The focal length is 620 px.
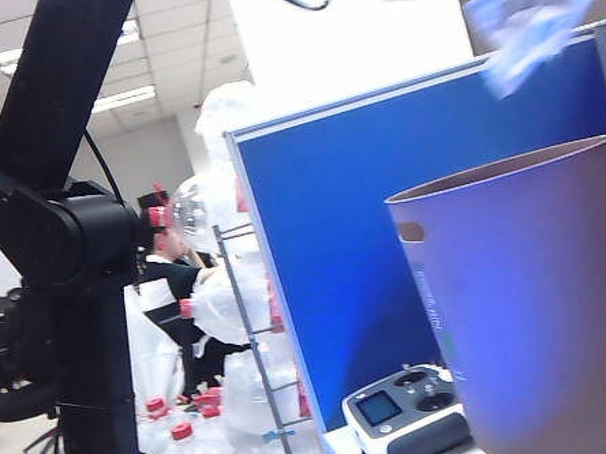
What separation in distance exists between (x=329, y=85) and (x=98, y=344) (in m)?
1.769

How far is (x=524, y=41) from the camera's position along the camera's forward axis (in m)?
0.394

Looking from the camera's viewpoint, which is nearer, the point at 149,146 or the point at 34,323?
the point at 34,323

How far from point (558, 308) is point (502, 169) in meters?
0.195

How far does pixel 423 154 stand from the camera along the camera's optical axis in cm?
91.1

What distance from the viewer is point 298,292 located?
2.856 feet

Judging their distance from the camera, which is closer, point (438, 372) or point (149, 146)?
point (438, 372)

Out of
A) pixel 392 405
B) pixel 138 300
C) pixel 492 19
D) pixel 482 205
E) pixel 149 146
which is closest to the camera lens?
pixel 492 19

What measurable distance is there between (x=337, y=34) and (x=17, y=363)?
269.1 centimetres

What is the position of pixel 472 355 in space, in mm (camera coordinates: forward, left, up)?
(535, -147, -111)

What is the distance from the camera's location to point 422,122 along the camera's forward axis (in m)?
0.910

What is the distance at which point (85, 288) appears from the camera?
43.3cm

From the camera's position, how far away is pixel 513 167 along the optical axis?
25.40 inches

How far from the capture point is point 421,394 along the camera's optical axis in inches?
30.20

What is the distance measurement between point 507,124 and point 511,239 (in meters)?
0.499

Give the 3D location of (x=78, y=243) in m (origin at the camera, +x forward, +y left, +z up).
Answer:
(0.422, 0.154, -0.011)

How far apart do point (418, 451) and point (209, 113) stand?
1.623 meters

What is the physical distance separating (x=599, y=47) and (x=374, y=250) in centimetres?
46.7

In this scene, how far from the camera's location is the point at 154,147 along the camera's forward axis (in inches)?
223.08

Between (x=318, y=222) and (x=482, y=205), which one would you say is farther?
(x=318, y=222)

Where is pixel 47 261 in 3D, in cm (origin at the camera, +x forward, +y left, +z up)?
(42.9, 17.8, -2.4)

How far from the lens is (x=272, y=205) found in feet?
2.825

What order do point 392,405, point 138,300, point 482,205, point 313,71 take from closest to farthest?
point 482,205 → point 392,405 → point 313,71 → point 138,300
